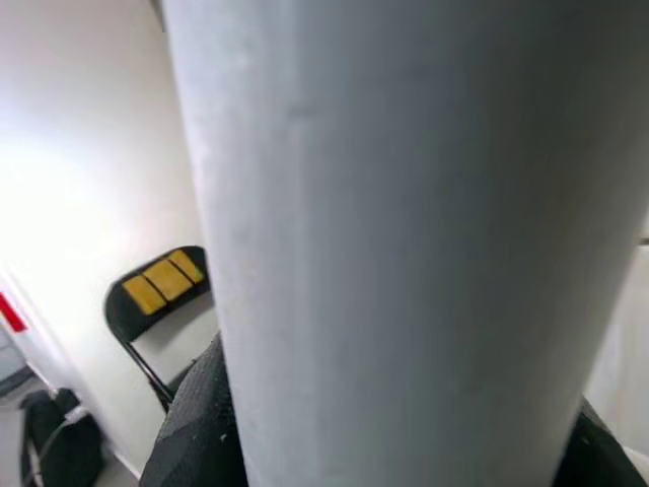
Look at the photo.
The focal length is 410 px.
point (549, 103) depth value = 44 mm
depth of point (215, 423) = 63 mm
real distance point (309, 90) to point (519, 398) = 49 mm
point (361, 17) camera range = 42 mm
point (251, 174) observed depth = 51 mm
